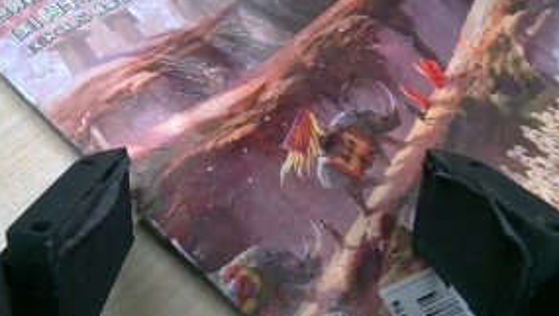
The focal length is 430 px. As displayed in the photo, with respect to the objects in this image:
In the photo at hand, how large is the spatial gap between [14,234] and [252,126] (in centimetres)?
6.9

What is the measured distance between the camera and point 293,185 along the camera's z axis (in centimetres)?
10.9

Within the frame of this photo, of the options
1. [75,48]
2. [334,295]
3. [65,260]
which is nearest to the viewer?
[65,260]

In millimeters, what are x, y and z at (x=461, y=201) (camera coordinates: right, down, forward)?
(33, 8, 81)

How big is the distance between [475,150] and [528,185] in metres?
0.016

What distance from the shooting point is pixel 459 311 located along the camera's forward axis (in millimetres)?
100

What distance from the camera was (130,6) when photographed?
132mm

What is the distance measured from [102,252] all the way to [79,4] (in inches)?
3.64

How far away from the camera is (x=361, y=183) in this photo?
0.113 meters

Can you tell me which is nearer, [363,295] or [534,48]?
[363,295]

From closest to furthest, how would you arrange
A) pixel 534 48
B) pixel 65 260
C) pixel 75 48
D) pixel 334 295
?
pixel 65 260 < pixel 334 295 < pixel 75 48 < pixel 534 48

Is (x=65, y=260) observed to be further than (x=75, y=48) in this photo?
No

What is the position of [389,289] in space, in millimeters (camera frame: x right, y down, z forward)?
(25, 30, 100)

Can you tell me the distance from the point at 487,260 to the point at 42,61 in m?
0.120

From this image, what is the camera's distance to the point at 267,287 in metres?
0.096

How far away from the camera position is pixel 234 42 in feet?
0.430

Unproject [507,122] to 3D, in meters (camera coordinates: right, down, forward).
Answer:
(0.066, -0.010, 0.131)

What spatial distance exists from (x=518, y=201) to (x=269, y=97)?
69 mm

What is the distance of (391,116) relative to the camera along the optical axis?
0.126 metres

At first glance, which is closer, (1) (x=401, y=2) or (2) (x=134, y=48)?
(2) (x=134, y=48)

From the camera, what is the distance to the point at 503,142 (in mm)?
128

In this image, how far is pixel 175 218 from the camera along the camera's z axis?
0.329 ft
